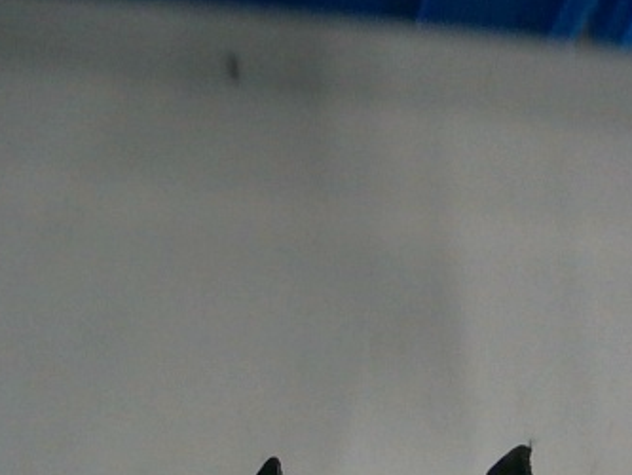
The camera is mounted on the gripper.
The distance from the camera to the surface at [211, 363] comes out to 9 inches.
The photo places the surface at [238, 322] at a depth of 9 inches.
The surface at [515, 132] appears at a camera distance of 11 inches.
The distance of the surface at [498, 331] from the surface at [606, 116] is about 4 inches.
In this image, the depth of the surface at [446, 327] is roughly 9 inches.
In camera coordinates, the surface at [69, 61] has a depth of 11 inches.
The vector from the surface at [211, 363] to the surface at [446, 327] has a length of 3 inches.
